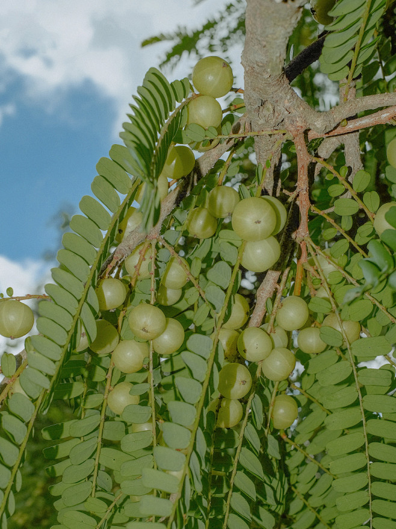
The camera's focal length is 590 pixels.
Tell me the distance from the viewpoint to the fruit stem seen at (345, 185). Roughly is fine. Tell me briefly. 377 mm, roughly.
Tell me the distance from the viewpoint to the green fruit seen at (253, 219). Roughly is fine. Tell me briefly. The camera is 331 mm from the green fruit seen at (253, 219).
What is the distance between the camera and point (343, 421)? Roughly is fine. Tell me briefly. The camera is 364 mm from point (343, 421).
